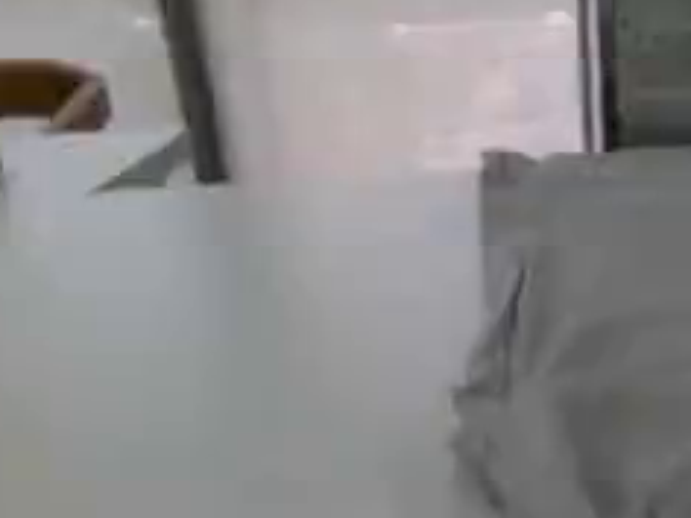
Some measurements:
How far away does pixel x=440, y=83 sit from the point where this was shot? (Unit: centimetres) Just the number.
177.1

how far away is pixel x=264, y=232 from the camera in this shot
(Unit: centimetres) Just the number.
54.3

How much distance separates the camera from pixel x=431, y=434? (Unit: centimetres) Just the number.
30.4

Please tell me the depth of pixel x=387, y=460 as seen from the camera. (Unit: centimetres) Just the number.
29.2

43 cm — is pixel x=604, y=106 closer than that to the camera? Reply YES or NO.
NO

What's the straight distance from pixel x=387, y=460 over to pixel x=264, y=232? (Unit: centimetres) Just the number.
26.6

